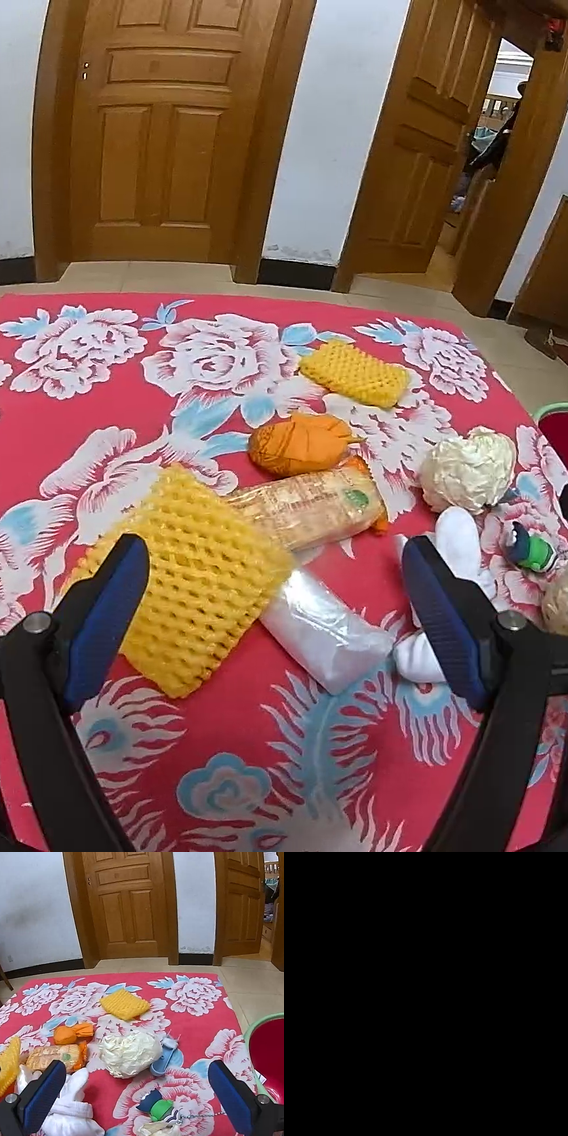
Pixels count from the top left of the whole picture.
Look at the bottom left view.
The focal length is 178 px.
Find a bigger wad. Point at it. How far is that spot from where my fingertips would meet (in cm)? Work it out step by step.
Where the fingertips would meet: pixel (137, 1060), depth ≈ 12.9 cm
Bigger wad: pixel (129, 1053), depth ≈ 18.1 cm
Forward = object depth − fingertip depth = 18.1 − 12.9 = 5.2 cm
Right of the fingertips ≈ -0.8 cm
Down from the fingertips ≈ 0.7 cm
Total distance = √(forward² + right² + down²) = √(5.2² + (-0.8)² + 0.7²) = 5.3 cm
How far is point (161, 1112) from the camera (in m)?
0.15
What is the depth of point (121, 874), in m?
1.34
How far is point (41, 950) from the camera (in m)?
1.75
